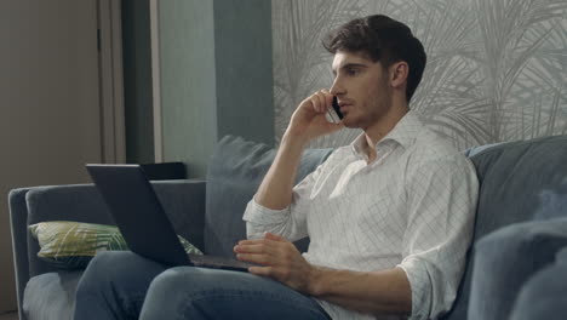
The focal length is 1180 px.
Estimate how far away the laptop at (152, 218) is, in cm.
266.6
